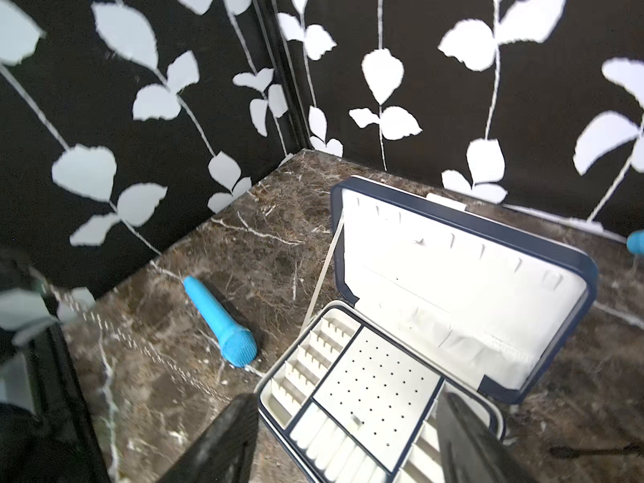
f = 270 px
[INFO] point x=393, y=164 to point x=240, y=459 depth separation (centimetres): 59.0
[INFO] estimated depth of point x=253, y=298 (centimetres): 51.0
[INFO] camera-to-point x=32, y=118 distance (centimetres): 48.7
